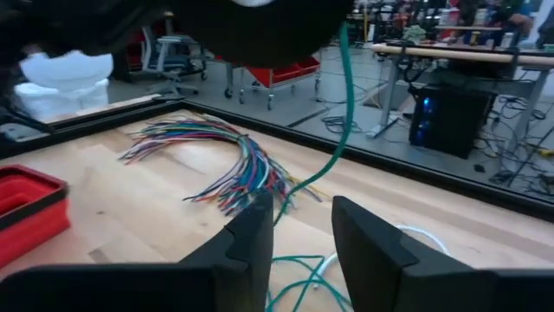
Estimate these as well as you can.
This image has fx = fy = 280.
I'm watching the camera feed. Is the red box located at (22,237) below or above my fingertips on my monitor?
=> The red box located at (22,237) appears below the fingertips in the camera image.
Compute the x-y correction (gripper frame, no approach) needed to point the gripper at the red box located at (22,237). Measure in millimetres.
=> You'd move 261 mm left and 112 mm down.
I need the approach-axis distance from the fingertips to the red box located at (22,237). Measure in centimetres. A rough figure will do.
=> That'd be 13 cm.
